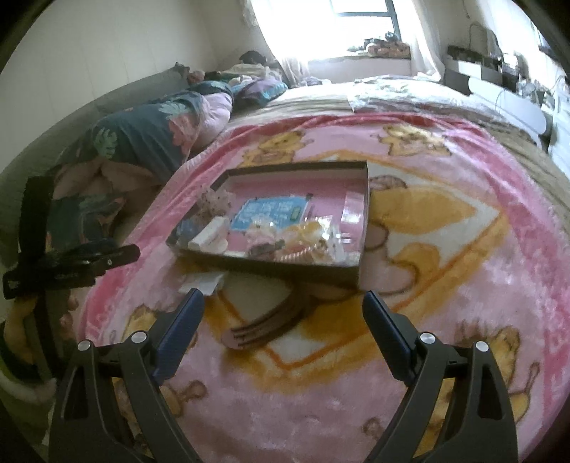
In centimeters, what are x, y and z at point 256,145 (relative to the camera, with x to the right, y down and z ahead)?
(-8.1, -27.1, 63.1)

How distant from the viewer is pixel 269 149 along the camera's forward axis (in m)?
0.578

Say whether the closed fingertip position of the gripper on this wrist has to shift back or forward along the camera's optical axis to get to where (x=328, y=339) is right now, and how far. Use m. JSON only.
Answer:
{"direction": "forward", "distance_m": 0.066}

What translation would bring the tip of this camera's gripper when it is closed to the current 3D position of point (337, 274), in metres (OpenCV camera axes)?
(0.057, 0.007, 0.098)

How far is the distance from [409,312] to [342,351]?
0.081 metres

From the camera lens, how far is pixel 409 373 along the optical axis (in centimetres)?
6.0

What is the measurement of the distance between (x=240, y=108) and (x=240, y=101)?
42 mm

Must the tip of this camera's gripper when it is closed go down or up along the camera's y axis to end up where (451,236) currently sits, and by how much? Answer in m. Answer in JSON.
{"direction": "up", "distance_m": 0.033}

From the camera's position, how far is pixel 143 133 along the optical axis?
474 mm

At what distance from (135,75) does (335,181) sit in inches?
82.70

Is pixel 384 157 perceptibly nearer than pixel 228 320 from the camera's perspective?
No

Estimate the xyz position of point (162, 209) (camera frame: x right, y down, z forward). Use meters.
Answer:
(-0.314, -0.065, 0.510)

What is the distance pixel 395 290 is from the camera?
0.703ft

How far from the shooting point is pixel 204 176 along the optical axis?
0.567 meters

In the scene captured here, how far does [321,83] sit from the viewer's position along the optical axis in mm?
1996

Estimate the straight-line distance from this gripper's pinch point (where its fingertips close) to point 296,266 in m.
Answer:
0.109

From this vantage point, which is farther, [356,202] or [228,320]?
[356,202]

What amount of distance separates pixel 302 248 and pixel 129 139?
0.552 m

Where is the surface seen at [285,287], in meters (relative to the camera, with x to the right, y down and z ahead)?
(0.003, 0.064, 0.258)

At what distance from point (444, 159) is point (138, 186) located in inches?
32.95

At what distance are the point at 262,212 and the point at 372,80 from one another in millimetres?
1498

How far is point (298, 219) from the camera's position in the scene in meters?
0.334

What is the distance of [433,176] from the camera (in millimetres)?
332

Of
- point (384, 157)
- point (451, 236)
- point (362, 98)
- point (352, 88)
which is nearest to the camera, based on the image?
point (451, 236)

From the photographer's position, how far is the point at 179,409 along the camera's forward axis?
16.0 centimetres

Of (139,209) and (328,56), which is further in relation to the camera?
(328,56)

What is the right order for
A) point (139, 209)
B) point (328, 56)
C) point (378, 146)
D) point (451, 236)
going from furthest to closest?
point (328, 56) > point (139, 209) > point (378, 146) > point (451, 236)
